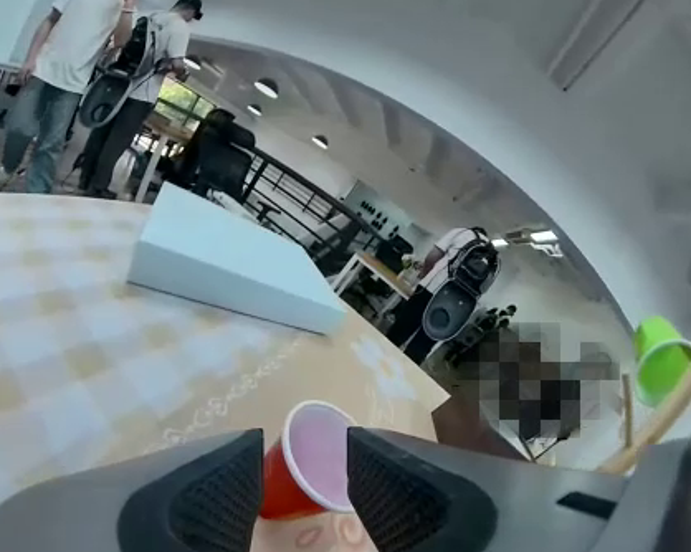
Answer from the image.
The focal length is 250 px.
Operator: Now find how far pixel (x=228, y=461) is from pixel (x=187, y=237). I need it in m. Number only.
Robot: 0.286
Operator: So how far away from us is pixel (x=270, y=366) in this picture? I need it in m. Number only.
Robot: 0.274
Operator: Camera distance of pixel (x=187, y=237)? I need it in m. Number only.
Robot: 0.271
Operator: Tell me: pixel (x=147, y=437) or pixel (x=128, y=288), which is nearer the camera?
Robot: pixel (x=147, y=437)
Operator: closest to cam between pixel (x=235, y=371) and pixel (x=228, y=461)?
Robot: pixel (x=228, y=461)
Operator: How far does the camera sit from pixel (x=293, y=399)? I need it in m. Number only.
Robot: 0.253
